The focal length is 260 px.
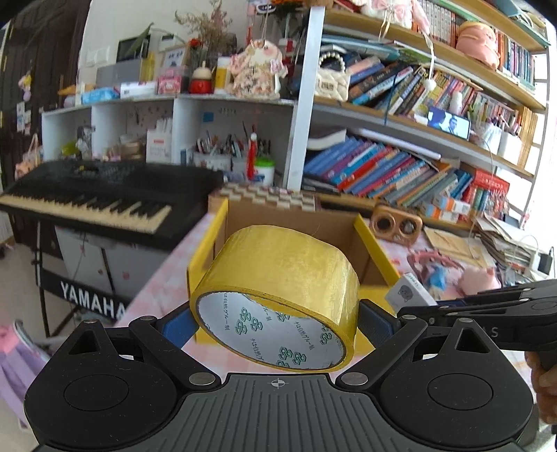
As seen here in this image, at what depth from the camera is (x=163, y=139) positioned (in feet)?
2.690

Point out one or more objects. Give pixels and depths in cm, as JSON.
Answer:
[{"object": "staple box", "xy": [407, 292], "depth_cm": 19.7}, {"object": "black keyboard", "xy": [94, 195], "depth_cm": 62.0}, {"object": "open yellow cardboard box", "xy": [205, 250], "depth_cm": 30.2}]

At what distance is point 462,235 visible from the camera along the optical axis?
783 mm

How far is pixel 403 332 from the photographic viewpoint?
0.264 feet

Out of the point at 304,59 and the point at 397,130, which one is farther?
the point at 397,130

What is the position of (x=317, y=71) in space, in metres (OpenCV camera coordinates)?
(0.105, -0.471, 0.611)

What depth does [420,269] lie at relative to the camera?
547 mm

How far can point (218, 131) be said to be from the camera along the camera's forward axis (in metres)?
0.967

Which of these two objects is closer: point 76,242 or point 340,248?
point 340,248

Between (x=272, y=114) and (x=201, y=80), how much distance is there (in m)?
0.329

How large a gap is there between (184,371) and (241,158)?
91.8 centimetres

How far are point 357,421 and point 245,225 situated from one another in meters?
0.427

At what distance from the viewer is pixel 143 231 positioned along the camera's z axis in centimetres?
51.7

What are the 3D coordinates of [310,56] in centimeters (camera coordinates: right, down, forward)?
(8.5, -50.4, 58.0)

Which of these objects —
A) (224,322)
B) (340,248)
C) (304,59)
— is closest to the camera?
(224,322)

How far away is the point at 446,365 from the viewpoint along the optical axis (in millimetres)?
56

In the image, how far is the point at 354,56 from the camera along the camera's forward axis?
59.8 centimetres

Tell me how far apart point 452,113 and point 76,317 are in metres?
1.876
